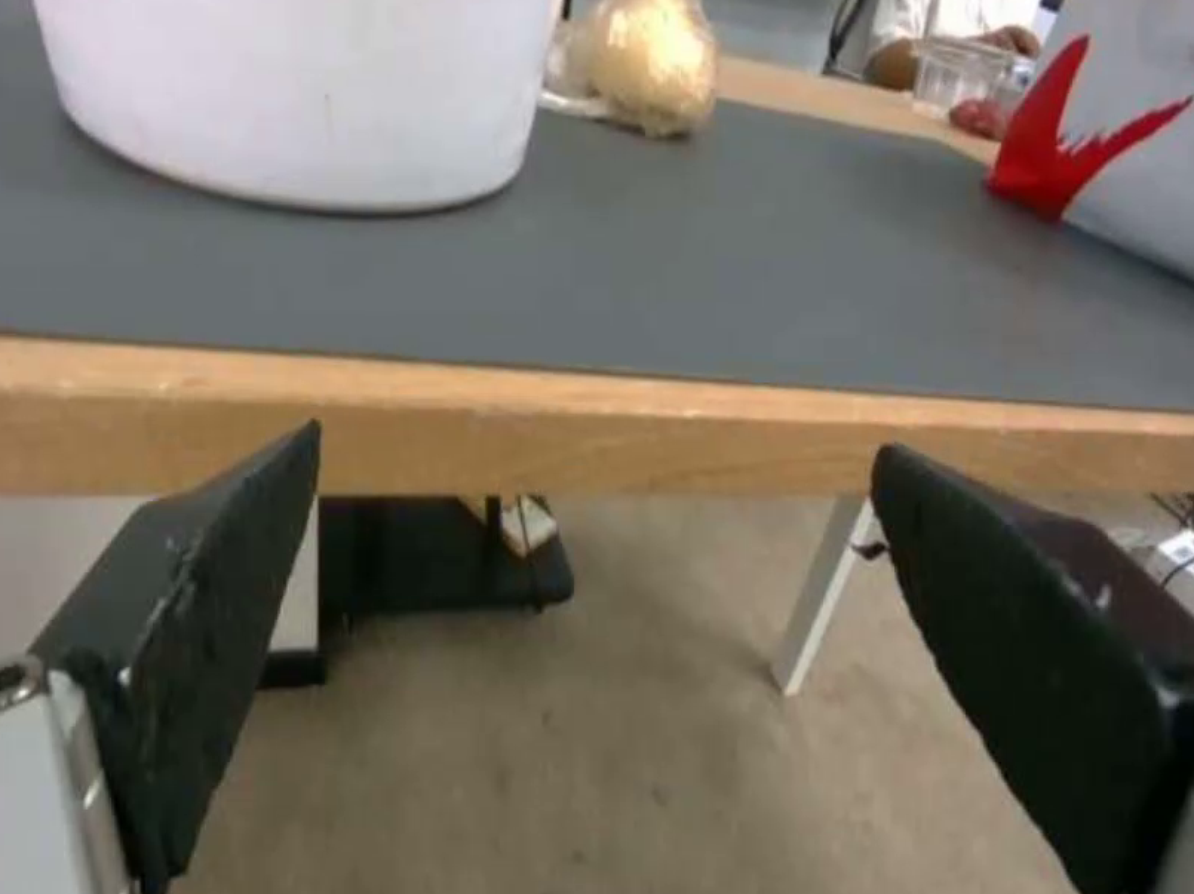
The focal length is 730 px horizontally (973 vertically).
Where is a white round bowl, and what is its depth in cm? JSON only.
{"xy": [298, 58], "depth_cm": 22.9}
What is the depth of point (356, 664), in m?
1.17
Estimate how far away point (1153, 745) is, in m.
0.07
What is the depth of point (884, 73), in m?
1.97
